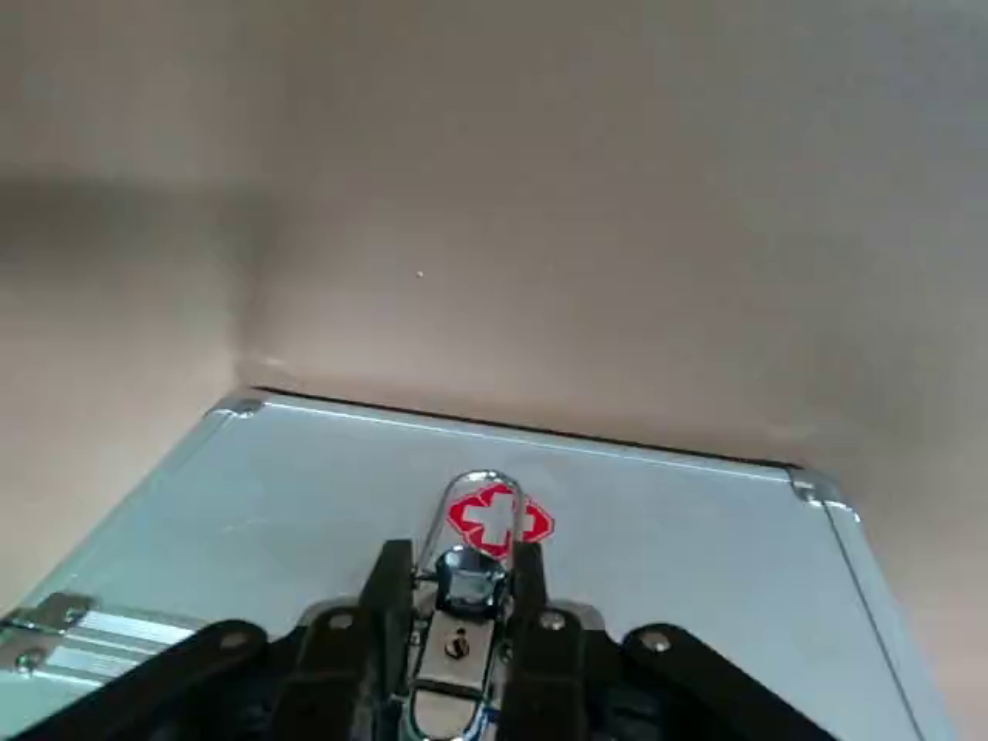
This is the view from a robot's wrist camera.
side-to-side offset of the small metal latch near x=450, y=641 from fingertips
0.3 cm to the left.
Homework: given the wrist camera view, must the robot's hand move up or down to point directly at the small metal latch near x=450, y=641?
Down.
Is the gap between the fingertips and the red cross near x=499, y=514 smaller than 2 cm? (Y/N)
N.
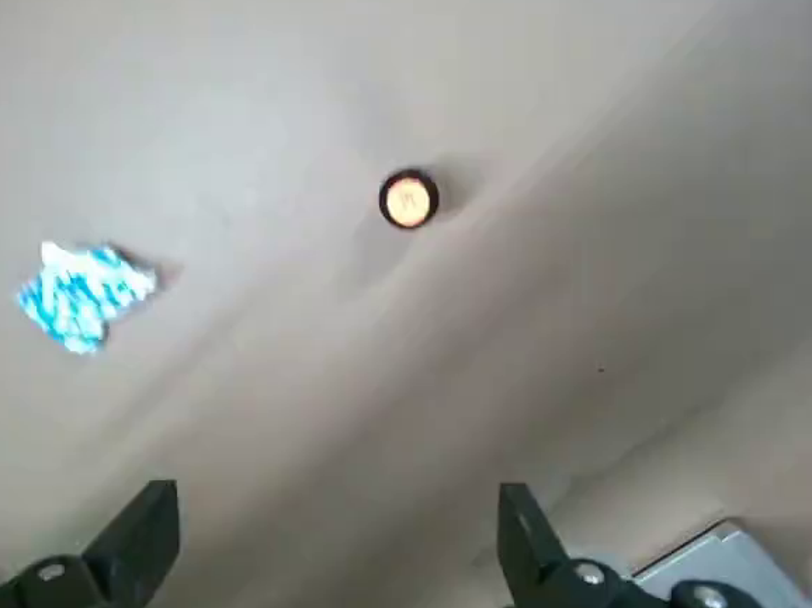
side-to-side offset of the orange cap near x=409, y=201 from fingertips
3.1 cm to the right.
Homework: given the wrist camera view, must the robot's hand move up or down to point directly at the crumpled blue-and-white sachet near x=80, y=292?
Up.
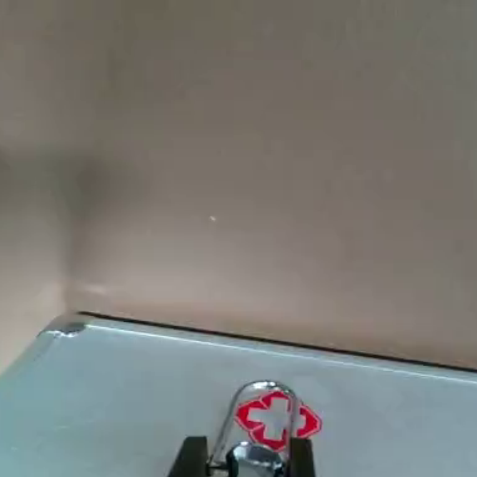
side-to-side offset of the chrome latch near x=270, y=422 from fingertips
0.6 cm to the right.
